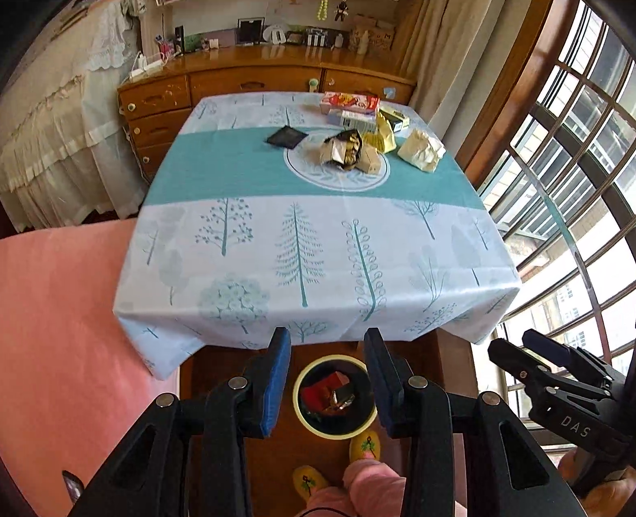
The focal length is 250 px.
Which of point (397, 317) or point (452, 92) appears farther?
point (452, 92)

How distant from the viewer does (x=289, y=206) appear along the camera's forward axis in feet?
1.22

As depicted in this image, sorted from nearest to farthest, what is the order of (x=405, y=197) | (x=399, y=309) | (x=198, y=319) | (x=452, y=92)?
(x=198, y=319) < (x=399, y=309) < (x=405, y=197) < (x=452, y=92)

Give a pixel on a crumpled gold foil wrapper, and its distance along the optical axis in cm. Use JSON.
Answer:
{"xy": [342, 152], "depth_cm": 40.3}

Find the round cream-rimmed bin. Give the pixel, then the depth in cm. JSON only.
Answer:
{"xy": [335, 396], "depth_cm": 68.2}

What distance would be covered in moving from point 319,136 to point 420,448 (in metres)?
0.54

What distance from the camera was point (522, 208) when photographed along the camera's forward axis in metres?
1.05

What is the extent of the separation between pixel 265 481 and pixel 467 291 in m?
0.89

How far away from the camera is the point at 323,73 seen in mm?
703

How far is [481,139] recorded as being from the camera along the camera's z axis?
2.037 ft

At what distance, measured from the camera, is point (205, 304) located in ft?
0.90

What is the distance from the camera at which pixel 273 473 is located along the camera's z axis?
62.3cm

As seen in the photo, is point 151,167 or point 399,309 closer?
point 399,309

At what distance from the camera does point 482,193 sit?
806mm

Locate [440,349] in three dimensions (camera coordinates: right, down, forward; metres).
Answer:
(0.477, 0.351, 0.842)

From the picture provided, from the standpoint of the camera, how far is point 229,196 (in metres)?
0.37

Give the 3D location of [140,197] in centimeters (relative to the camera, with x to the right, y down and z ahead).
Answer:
(-97.4, -35.0, 108.6)

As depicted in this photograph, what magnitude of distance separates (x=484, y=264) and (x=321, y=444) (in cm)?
79.5

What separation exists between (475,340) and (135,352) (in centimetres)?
73.5
